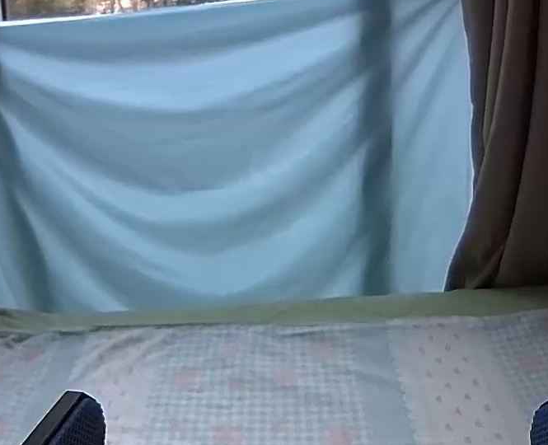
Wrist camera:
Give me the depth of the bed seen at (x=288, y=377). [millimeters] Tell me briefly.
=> Approximately 840 millimetres.
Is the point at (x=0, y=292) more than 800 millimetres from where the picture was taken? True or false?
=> True
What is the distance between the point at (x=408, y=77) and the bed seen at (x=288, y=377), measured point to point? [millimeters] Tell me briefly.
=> Around 682 millimetres.
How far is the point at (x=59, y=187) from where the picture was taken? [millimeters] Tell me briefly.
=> 1201 millimetres or so.
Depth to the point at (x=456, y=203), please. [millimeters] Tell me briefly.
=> About 1172 millimetres from the camera.
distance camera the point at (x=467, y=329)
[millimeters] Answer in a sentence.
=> The camera is 887 millimetres from the point at (x=467, y=329).
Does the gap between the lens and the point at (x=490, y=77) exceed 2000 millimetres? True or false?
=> False
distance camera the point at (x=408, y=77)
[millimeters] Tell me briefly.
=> Around 1063 millimetres.
